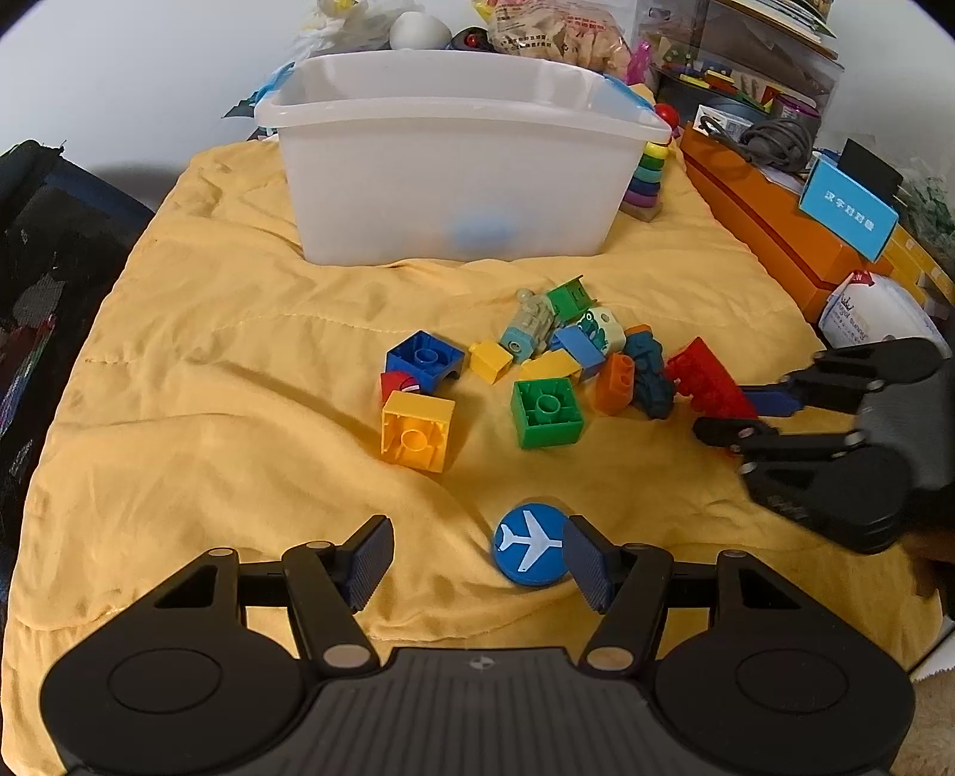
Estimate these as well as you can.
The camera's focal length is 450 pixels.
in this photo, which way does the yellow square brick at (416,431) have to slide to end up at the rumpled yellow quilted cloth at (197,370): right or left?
left
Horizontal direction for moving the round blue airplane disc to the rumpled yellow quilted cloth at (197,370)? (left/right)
left
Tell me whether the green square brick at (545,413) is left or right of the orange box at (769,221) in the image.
left
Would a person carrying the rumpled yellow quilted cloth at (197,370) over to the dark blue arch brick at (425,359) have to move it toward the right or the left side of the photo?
right
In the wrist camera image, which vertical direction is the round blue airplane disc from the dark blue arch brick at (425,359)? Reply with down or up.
down
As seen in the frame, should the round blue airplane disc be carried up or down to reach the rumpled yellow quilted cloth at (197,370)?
up
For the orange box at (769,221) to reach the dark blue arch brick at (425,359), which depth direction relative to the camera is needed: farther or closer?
closer
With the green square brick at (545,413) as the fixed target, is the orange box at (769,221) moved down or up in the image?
down
